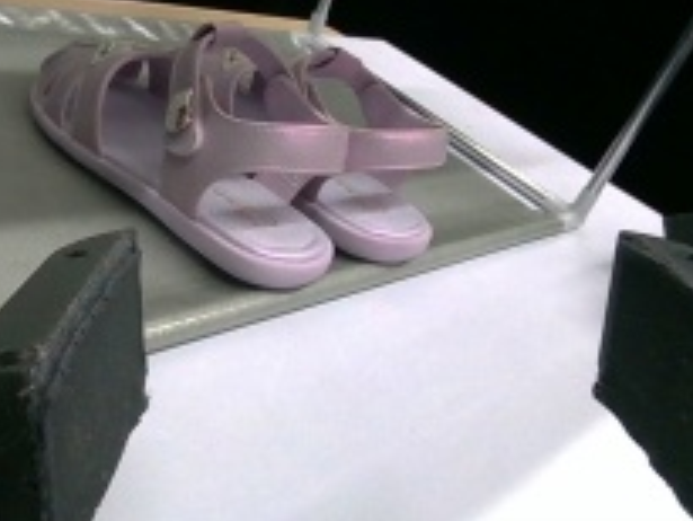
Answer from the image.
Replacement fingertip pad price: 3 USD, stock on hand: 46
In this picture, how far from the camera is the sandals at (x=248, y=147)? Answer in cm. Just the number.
25.2
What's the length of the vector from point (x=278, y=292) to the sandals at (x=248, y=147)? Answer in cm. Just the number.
5.9
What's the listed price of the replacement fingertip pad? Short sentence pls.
The replacement fingertip pad costs 3 USD.
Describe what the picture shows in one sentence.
A pair of light purple sandals sits on a grey surface with clear edges, above a white tabletop, with two dark gripper jaws in the foreground.
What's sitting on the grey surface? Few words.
A pair of sandals
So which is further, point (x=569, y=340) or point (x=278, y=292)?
point (x=569, y=340)
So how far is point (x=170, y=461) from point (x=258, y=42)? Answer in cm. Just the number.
17.1
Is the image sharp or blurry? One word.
Blurry
